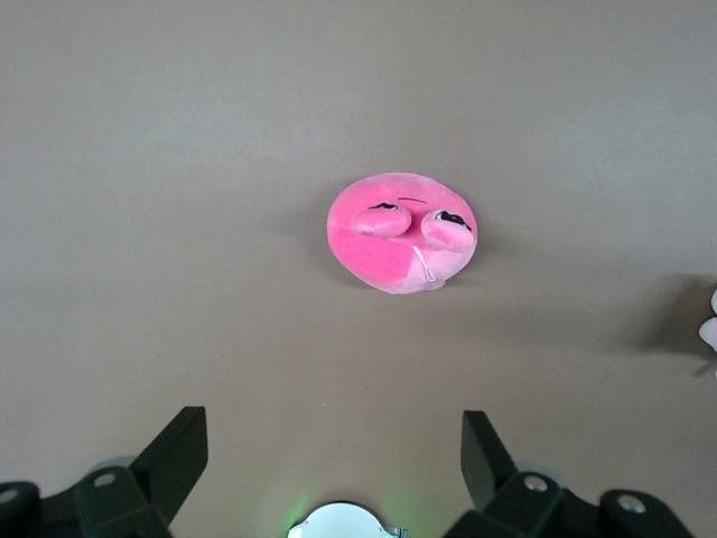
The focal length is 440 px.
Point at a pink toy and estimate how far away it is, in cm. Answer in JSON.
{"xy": [401, 230], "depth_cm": 44.5}
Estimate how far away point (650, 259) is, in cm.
59.8
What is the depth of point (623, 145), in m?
0.571
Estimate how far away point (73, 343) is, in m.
0.690
